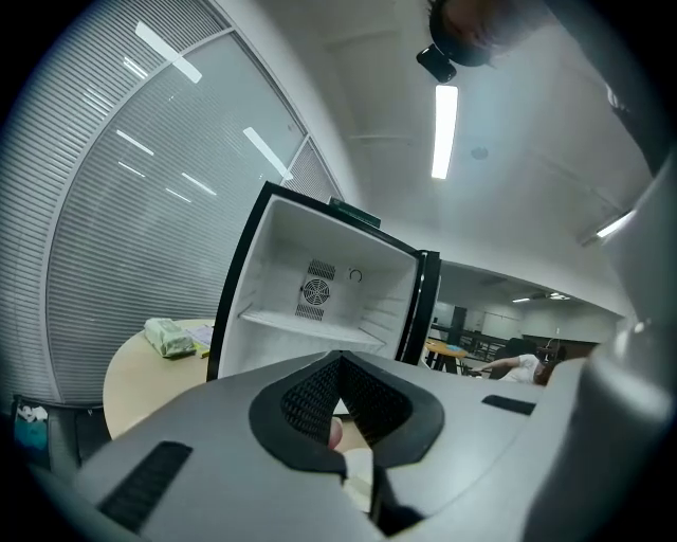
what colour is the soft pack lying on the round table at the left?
light green
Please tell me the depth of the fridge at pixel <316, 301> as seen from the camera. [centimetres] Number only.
49.4
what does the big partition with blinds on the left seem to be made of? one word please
glass
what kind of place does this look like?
it looks like an indoor office or lab space with bright ceiling lights.
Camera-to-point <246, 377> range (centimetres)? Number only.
6.7
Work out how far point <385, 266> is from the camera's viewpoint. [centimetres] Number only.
45.8
